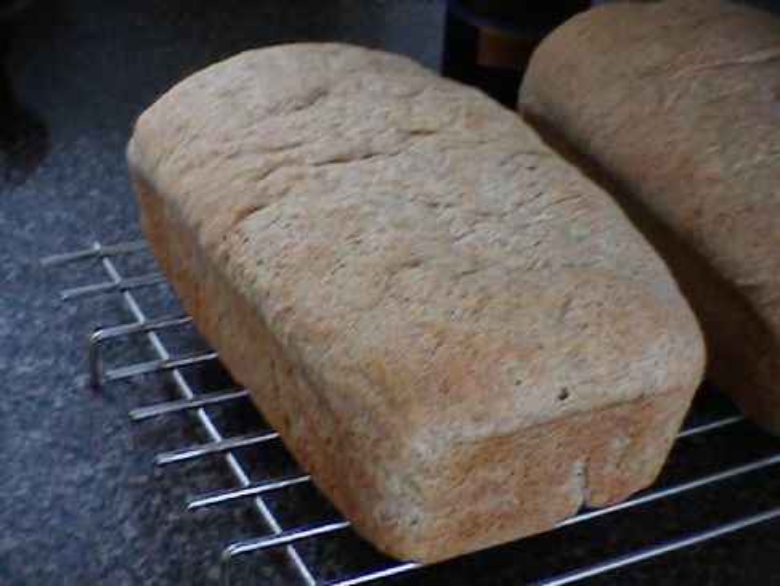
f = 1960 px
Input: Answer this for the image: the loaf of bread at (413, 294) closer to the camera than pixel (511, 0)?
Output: Yep
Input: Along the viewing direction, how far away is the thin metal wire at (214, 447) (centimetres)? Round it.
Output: The depth is 69 cm.
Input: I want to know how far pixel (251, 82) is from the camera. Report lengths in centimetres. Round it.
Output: About 73 cm from the camera.
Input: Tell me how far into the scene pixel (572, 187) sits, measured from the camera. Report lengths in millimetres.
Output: The camera is 690 mm from pixel (572, 187).
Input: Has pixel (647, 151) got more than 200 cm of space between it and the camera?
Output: Nope
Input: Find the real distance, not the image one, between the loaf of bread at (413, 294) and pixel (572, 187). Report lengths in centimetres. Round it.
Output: 10 cm
